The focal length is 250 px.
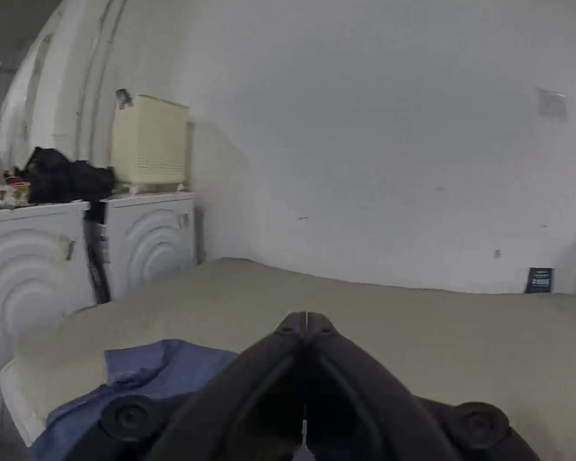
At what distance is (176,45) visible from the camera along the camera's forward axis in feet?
4.41

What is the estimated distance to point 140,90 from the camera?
151.3 cm

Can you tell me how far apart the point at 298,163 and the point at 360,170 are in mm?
303

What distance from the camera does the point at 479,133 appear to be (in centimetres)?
87.2

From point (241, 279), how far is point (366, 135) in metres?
0.86

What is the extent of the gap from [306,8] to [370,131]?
0.82 m

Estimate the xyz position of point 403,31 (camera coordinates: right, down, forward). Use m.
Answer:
(0.554, -0.973, 0.891)

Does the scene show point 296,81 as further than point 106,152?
No

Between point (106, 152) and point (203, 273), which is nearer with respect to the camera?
point (203, 273)

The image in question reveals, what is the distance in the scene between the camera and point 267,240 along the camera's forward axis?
133.1 centimetres

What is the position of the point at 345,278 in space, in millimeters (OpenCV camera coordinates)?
(282, 240, 1213)

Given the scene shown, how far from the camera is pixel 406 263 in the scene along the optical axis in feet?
3.58

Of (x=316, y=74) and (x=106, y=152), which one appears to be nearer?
(x=316, y=74)

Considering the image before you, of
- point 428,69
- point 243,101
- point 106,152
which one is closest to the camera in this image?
point 428,69

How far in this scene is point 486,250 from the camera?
94.4 cm

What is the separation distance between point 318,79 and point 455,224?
0.96 m

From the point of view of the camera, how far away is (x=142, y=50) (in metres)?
1.46

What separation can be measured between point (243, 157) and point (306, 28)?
0.79 meters

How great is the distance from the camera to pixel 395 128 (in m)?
1.01

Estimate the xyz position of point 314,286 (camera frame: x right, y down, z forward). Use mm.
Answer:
(110, 239, 1064)

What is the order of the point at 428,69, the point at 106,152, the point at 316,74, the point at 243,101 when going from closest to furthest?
1. the point at 428,69
2. the point at 316,74
3. the point at 243,101
4. the point at 106,152

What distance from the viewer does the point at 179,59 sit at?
1352 mm

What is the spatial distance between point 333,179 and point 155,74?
1507mm
